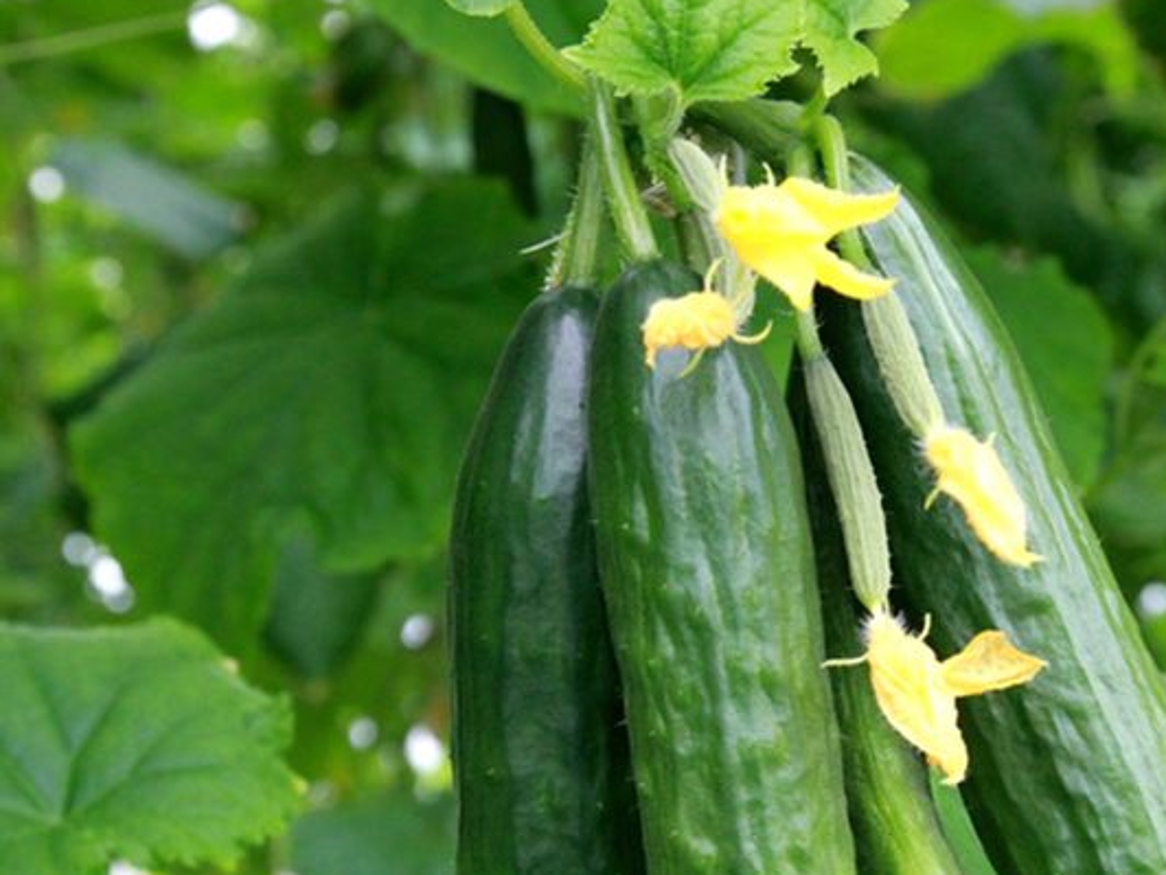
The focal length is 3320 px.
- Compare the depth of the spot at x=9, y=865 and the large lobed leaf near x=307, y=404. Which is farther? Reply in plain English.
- That's the large lobed leaf near x=307, y=404.
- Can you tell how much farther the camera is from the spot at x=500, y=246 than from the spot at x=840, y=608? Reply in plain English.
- Looks like 0.337 m.
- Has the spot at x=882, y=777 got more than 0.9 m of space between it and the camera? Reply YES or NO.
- NO
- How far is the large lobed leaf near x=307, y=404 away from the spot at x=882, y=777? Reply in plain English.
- My estimate is 0.380 m.
